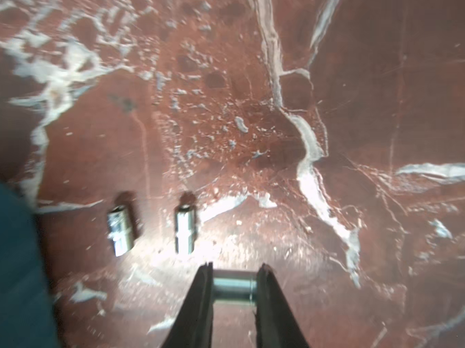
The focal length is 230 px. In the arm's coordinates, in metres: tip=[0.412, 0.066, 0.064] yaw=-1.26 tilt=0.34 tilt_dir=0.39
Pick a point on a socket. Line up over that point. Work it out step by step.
Socket: pixel (234, 286)
Spot straight below the gripper: (234, 276)
Offset right in the image ~ 0.000 m
Offset up in the image ~ -0.002 m
Image right, in the arm's axes = (cos(yaw), sin(yaw)) = (cos(-1.26), sin(-1.26)) = (0.306, -0.952)
Image up, in the arm's axes = (-sin(yaw), cos(yaw)) = (0.952, 0.306)
Move = offset right * image right + offset up * image up = 0.000 * (0.306, -0.952) + (-0.002) * (0.952, 0.306) = (-0.002, -0.001) m
Target = tip + move = (0.412, 0.066) + (-0.002, -0.001) = (0.410, 0.065) m
Distance to move = sqrt((-0.002)**2 + (-0.001)**2) = 0.002 m
Lined up already (within 0.02 m)? 0.002 < 0.02, so yes
